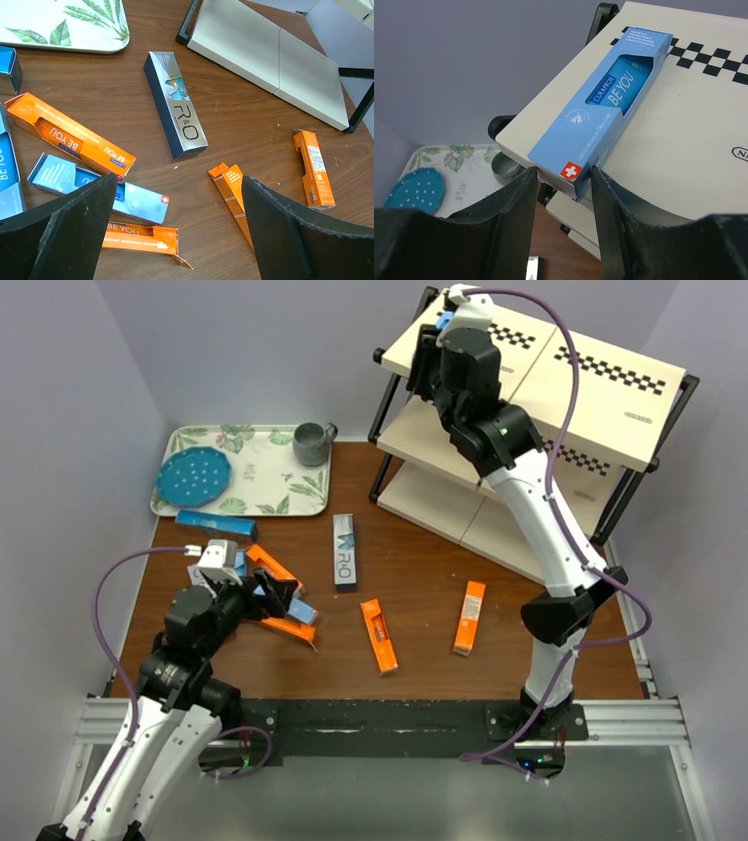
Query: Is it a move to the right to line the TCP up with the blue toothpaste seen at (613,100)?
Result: yes
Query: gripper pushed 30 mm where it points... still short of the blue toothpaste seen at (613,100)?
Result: yes
